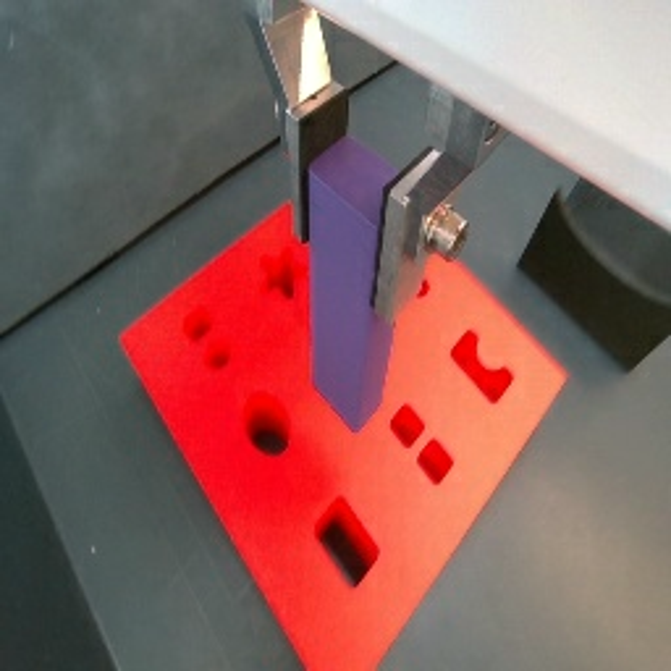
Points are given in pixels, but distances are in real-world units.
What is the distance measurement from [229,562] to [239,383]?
3.62 inches

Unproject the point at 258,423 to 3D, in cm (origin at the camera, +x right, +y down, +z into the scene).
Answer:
(-5.1, 4.7, 30.0)

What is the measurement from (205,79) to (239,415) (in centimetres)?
26.4

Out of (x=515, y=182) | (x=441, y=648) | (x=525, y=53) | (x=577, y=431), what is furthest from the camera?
(x=515, y=182)

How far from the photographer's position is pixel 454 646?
0.266 m

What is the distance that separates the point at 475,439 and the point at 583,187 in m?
0.265

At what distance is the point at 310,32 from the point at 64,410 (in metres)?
0.298

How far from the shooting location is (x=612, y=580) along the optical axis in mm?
288

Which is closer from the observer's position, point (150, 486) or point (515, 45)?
point (515, 45)

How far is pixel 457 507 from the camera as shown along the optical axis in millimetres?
253

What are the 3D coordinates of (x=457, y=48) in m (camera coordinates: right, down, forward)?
(0.021, -0.036, 0.067)

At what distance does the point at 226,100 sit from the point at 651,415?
1.445 ft

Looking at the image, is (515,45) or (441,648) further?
(441,648)

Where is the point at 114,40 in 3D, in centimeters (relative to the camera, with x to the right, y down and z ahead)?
(-18.5, -19.3, 35.1)

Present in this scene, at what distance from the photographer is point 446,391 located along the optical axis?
0.932ft

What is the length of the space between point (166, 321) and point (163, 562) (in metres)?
0.125

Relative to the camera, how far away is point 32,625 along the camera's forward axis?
0.724ft

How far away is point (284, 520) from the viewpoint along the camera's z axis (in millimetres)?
245

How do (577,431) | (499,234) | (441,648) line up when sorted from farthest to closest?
(499,234), (577,431), (441,648)

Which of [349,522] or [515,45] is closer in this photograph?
[515,45]

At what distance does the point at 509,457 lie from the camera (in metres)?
0.268

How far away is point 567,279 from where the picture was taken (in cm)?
36.3

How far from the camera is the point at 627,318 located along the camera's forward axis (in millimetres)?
335
